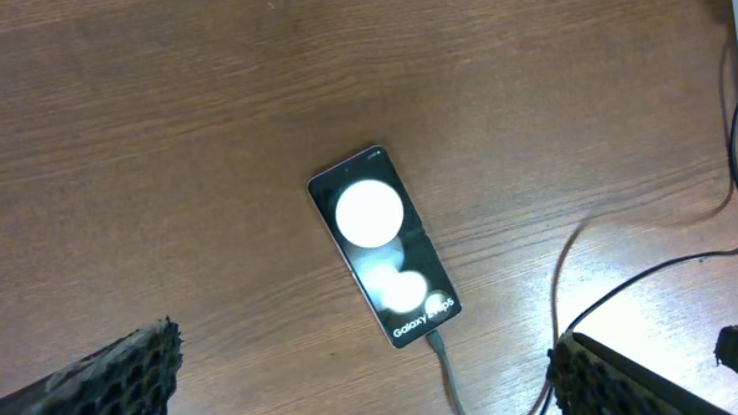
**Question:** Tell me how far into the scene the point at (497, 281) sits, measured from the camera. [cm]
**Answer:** 36.5

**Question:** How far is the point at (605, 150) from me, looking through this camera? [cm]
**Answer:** 37.4

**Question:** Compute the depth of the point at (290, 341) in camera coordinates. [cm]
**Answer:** 33.7

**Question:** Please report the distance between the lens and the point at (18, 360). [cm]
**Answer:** 30.3

